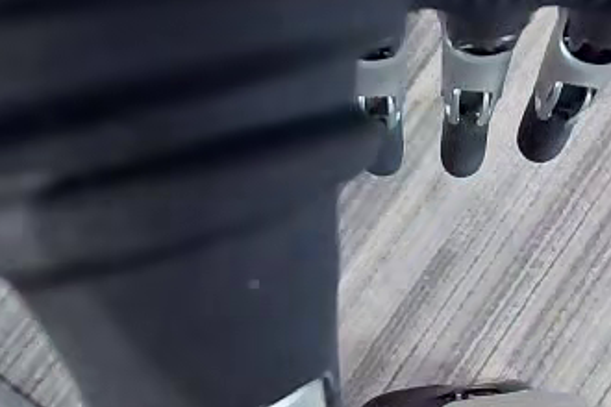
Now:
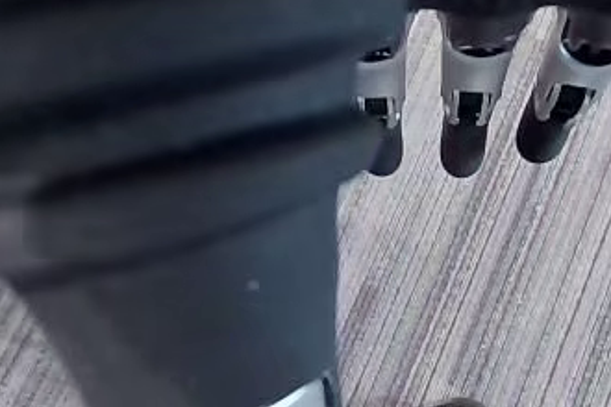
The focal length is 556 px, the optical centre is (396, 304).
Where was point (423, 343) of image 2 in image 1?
[490, 317]
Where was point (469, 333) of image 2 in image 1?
[539, 317]
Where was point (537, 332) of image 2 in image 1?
out of view
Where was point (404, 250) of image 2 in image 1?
[488, 220]
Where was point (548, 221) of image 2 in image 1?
out of view
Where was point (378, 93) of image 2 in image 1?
on the gripper
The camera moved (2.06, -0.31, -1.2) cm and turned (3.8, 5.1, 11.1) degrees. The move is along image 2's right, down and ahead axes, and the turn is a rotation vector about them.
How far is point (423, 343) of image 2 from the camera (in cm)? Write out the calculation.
Match in image 1: (490, 317)
Lens distortion: small
Without the rotation = (490, 317) rotated by (-3.8, -5.1, -11.1) degrees = (444, 340)
Disparity in x = 444 − 423 = 21 px
Pixels from centre = 444 − 396 = 48 px
Depth = (focal length × move right − pixels from centre × move ahead) / disparity = (556 × 2.06 − 48 × (-1.2)) / 21 = (1145.36 − (-57.6)) / 21 = 1202.96 / 21 = 57.3 cm
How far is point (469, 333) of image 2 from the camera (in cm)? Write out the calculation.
Match in image 1: (539, 317)
Lens distortion: small
Without the rotation = (539, 317) rotated by (-3.8, -5.1, -11.1) degrees = (491, 331)
Disparity in x = 491 − 469 = 22 px
Pixels from centre = 491 − 396 = 95 px
Depth = (focal length × move right − pixels from centre × move ahead) / disparity = (556 × 2.06 − 95 × (-1.2)) / 22 = (1145.36 − (-114)) / 22 = 1259.36 / 22 = 57.2 cm
